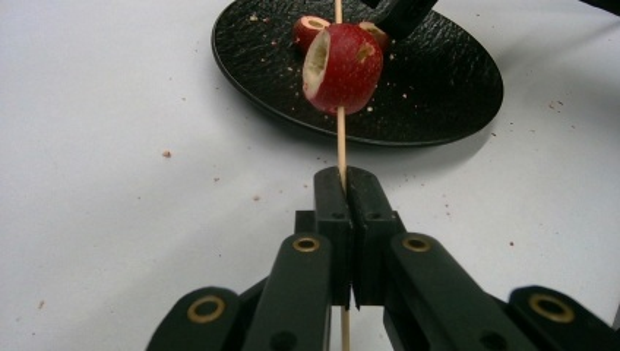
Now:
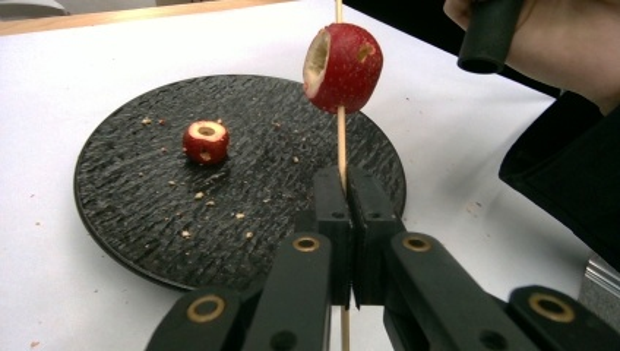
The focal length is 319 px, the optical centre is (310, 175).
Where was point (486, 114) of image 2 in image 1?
[557, 31]
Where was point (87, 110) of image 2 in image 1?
[188, 14]
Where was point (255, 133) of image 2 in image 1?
hidden
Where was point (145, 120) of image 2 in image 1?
[252, 18]
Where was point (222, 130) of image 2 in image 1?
[328, 25]
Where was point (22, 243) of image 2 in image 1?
[176, 112]
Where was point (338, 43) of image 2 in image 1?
moved
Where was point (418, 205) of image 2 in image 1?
[504, 101]
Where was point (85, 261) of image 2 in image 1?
[231, 127]
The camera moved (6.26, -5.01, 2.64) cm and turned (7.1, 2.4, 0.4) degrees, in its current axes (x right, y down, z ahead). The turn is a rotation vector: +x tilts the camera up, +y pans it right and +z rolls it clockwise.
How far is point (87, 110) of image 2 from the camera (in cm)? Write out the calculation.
Same point in image 1: (188, 14)
Lens distortion: small
Without the rotation = (188, 14) rotated by (-7.1, -2.4, -0.4) degrees = (178, 60)
Disparity in x = 178 - 87 = 91 px
Pixels from centre = 178 - 310 = -132 px
Depth = (focal length · move right - pixels from centre · move ahead) / disparity = (319 · 6.26 - (-132) · 2.64) / 91 = (1996.94 - (-348.48)) / 91 = 2345.42 / 91 = 25.8 cm
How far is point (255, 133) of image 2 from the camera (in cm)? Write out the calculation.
Same point in image 1: hidden, so can't triangulate
Depth by eye ≈ 24.9 cm
